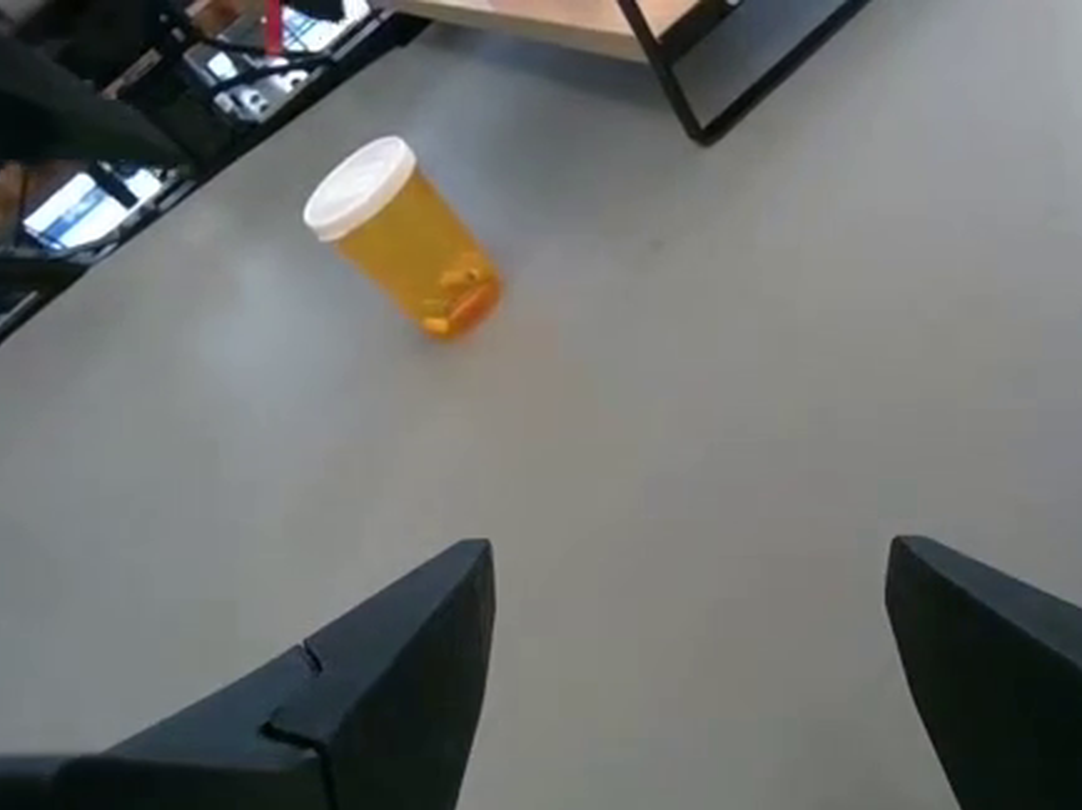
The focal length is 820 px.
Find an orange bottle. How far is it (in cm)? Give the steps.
Location: (405, 238)
Edges: (337, 165), (485, 313)
Apparent span = sqrt((485 - 337)**2 + (313 - 165)**2) = 209 px
Actual span ~ 7.4 cm
Depth = focal length * actual span / apparent span = 820 * 7.4 / 209 = 29.0 cm
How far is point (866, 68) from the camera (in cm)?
29.0
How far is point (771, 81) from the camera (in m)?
0.315
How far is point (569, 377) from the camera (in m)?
0.267
